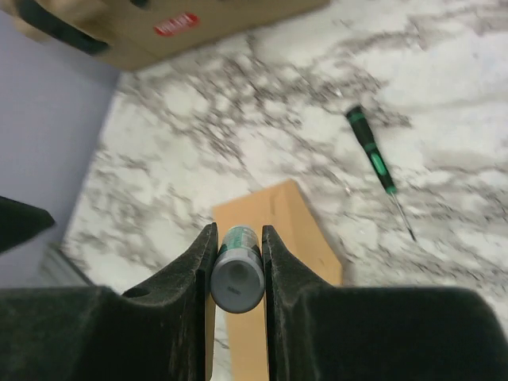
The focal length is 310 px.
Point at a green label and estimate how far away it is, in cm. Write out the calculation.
Location: (378, 163)
Edge pixels: (374, 153), (383, 175)
Span in pixels = √((383 − 374)² + (175 − 153)²) = 24 px
Physical span ≈ 2.4 cm
Depth = focal length × physical span / span in pixels = 310 × 2.4 / 24 = 31.0 cm
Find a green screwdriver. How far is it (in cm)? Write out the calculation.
Location: (355, 115)
Edge pixels: (352, 109), (415, 240)
Span in pixels = √((415 − 352)² + (240 − 109)²) = 145 px
Physical span ≈ 14.6 cm
Depth = focal length × physical span / span in pixels = 310 × 14.6 / 145 = 31.2 cm
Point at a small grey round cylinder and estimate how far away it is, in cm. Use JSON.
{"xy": [236, 281], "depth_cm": 11.1}
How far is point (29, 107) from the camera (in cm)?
55.8
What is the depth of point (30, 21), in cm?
40.7
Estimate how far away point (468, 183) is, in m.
0.273
